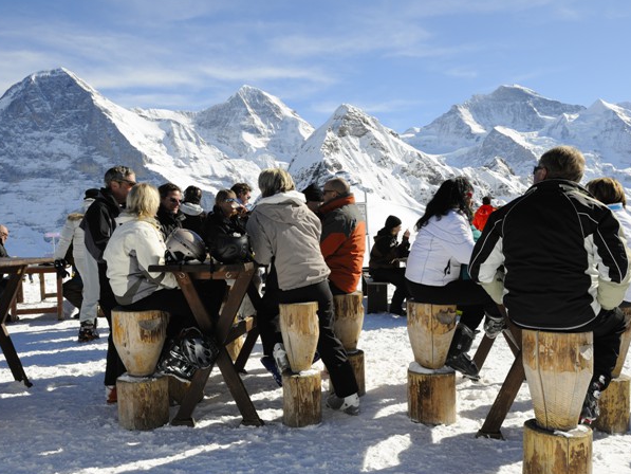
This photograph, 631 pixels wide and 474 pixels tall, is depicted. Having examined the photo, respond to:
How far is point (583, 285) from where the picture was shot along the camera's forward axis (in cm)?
279

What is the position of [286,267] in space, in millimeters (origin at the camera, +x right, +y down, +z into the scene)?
(-192, 203, 3934)

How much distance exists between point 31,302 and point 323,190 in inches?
317

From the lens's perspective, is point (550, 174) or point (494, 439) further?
point (494, 439)

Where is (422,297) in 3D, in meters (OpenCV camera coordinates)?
(0.72, 0.41, 3.98)

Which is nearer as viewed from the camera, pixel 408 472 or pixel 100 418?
pixel 408 472

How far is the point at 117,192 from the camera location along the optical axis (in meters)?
5.25

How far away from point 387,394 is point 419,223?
1.39 metres

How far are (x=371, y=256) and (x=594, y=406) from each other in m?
5.82

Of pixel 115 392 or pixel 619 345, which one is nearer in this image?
pixel 619 345

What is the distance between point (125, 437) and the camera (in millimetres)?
3633

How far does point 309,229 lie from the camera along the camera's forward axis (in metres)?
4.07

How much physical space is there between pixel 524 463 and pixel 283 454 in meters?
1.29

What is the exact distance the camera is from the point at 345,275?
457cm

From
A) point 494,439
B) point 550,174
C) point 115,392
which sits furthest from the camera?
point 115,392

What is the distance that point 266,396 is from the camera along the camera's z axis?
4528mm

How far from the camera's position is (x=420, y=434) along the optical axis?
12.0 feet

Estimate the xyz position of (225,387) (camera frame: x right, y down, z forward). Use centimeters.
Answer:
(-73, 122, 474)

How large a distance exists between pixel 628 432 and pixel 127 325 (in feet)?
10.7

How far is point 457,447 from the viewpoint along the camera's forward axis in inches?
135

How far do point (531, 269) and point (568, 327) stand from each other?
319 mm

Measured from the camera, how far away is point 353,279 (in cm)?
457

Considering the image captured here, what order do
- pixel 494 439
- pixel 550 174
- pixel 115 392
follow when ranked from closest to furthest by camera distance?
pixel 550 174 → pixel 494 439 → pixel 115 392
